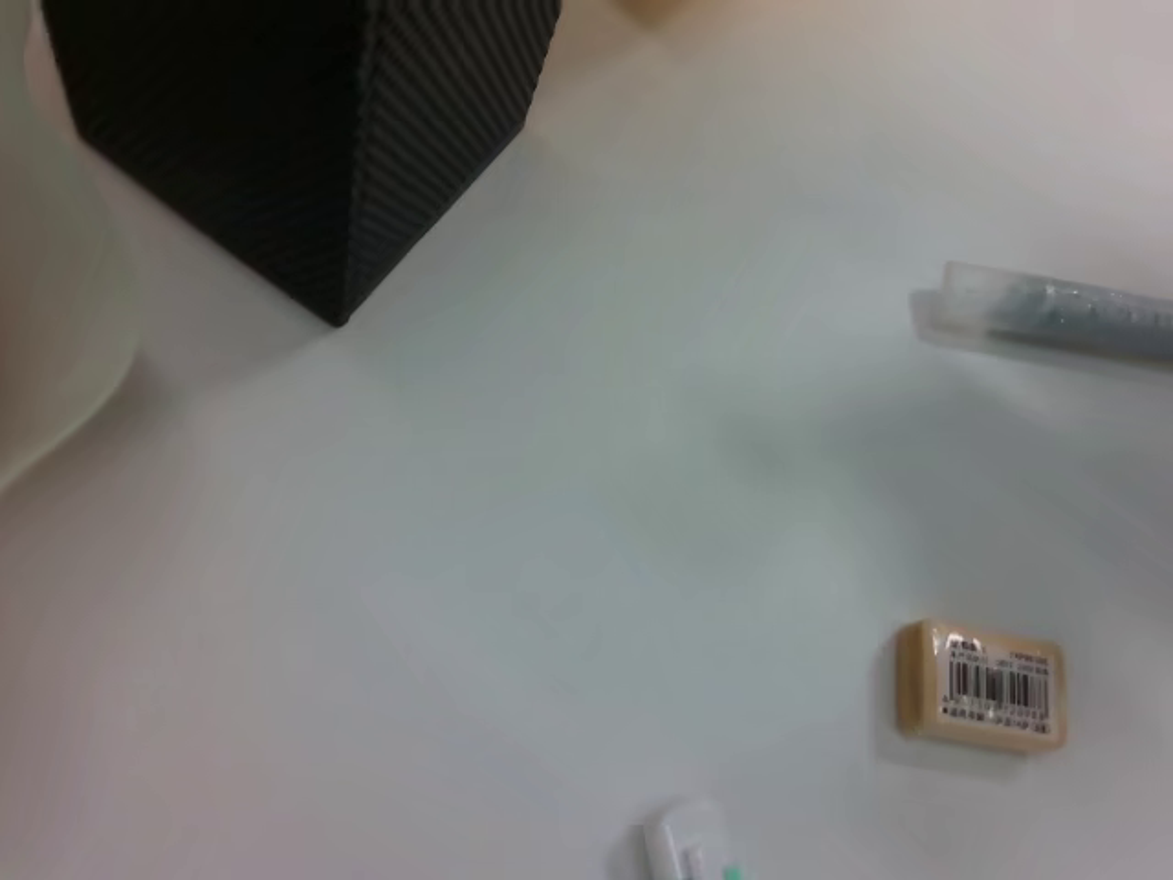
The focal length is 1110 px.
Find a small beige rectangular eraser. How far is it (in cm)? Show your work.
Position in the image: (972, 686)
Opposite edges: (897, 673), (1066, 699)
Size in pixels = √((1066 - 897)² + (699 - 673)²) = 171 px
True size ≈ 3.4 cm
Depth = focal length × true size / size in pixels = 1110 × 3.4 / 171 = 22.1 cm
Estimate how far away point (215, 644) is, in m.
0.21
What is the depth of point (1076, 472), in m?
0.26
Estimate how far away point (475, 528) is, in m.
0.23
